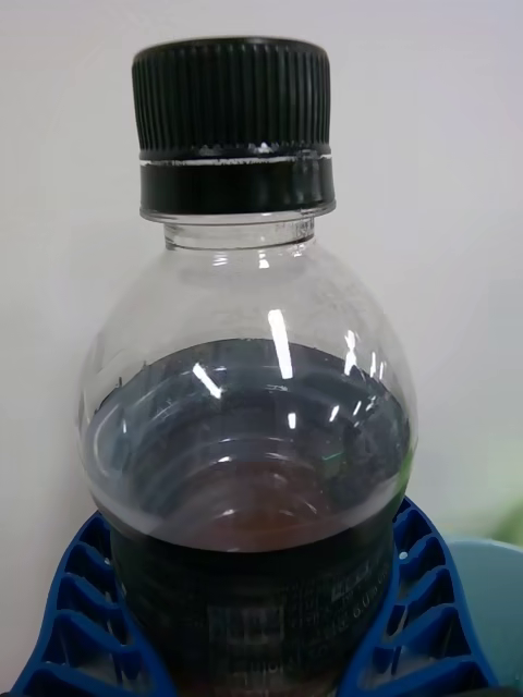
Depth comparison of the spot at pixel x=479, y=400 and the spot at pixel x=432, y=206: the farther is the spot at pixel x=479, y=400.
In the depth comparison of the spot at pixel x=473, y=327 and the spot at pixel x=463, y=179, the closer one is the spot at pixel x=463, y=179.
The spot at pixel x=391, y=233 is at a depth of 21.5 cm.
Judging by eye, the spot at pixel x=442, y=197 is 22.1 cm from the camera.
From where the picture was taken, the spot at pixel x=382, y=126 is about 20.0 cm away.
